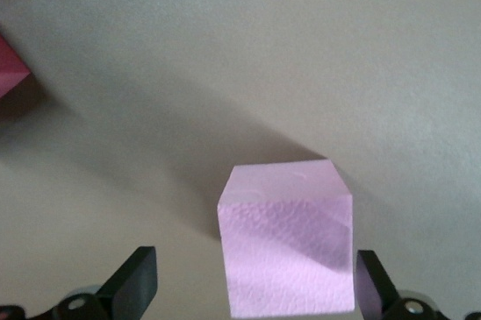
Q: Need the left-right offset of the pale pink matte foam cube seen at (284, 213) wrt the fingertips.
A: 1.3 centimetres right.
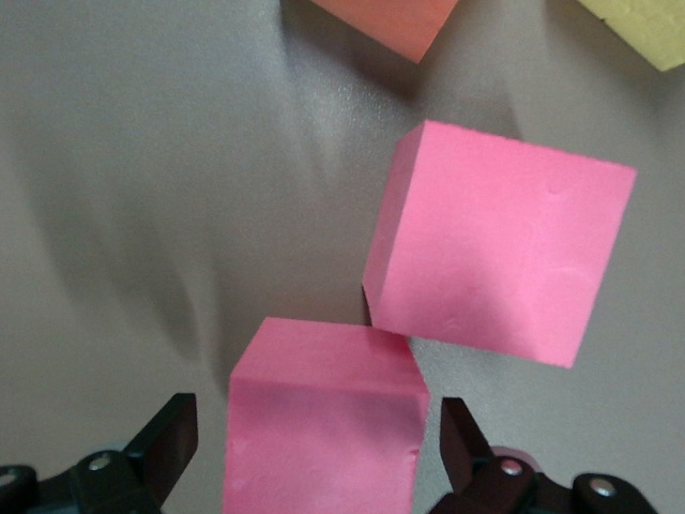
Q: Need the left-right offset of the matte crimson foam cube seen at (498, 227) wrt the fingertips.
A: 5.3 centimetres right.
